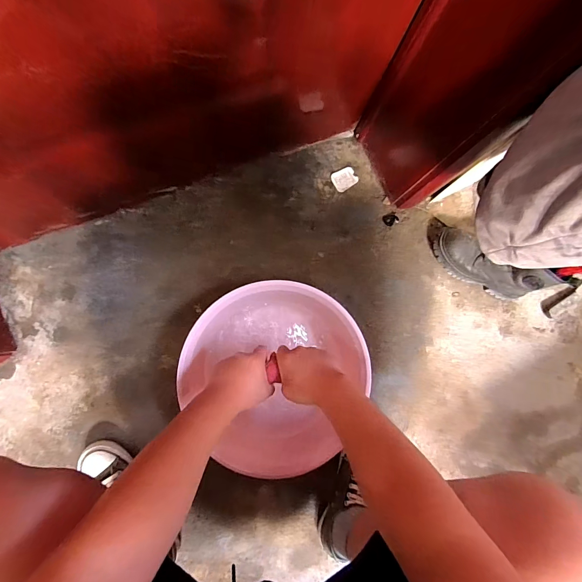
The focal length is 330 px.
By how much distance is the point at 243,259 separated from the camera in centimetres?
75.5

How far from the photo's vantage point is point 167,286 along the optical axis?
0.734 metres

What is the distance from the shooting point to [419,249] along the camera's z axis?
80.7 centimetres

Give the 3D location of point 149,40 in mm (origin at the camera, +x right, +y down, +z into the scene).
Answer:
(-167, -295, 383)

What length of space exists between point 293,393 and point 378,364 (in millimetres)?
311

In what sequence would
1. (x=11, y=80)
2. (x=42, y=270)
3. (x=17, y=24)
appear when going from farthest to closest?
(x=42, y=270), (x=11, y=80), (x=17, y=24)

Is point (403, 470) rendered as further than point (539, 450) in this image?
No

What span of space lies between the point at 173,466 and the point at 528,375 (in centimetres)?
84.0

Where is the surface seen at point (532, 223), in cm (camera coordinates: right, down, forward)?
(25.9, -7.2, 34.8)

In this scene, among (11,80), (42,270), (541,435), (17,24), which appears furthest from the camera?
(541,435)

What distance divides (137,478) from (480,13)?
0.696 meters

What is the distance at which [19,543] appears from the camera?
0.288 meters

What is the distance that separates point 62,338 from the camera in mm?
688

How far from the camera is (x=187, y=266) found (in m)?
0.741

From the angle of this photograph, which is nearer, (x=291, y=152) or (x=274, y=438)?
(x=274, y=438)

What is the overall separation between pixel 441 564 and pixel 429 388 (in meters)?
0.538

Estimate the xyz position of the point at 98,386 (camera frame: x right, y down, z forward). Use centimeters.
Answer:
(-40.9, 20.4, 69.1)

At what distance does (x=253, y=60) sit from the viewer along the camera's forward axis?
478mm

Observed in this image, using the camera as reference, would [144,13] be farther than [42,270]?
No

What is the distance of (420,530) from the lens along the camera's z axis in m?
0.303

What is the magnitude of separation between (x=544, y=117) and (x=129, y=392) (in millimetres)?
803

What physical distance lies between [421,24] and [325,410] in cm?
61.8

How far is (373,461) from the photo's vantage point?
1.205 ft
